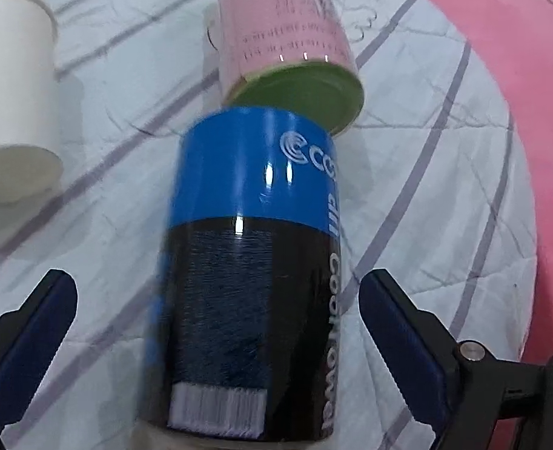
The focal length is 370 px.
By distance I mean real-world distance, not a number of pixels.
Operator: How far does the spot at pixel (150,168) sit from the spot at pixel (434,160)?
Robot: 6.4 inches
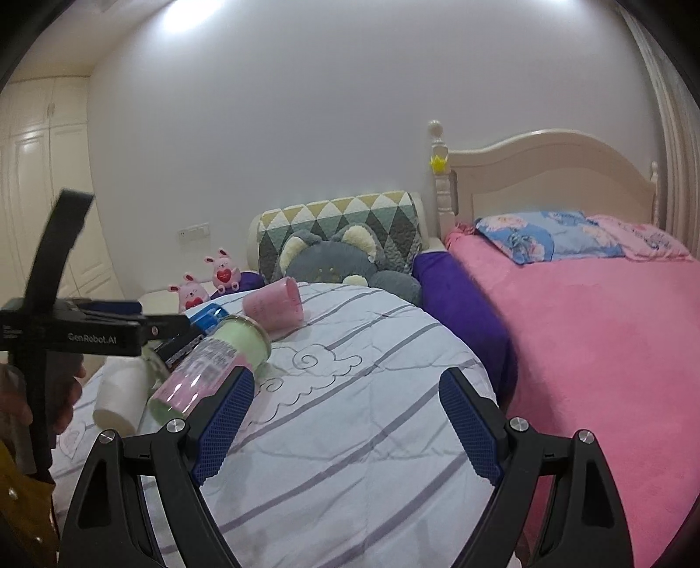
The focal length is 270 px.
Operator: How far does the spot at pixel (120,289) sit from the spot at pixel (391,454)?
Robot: 89.6 inches
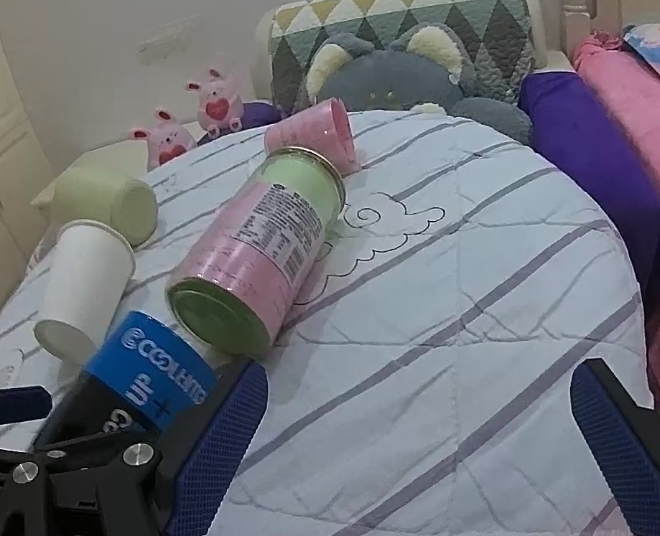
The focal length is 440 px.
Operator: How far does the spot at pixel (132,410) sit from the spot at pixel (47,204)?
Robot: 68.6 inches
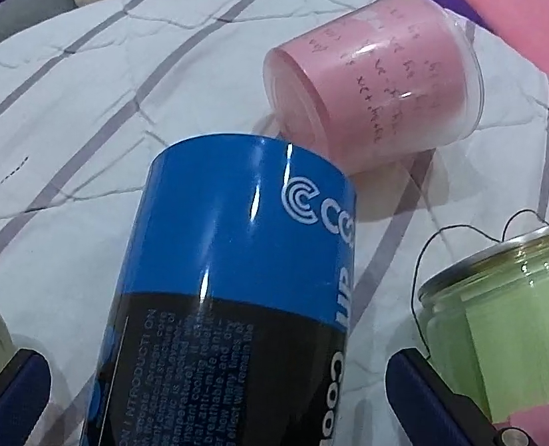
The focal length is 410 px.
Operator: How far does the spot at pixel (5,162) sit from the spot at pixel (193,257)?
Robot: 5.2 inches
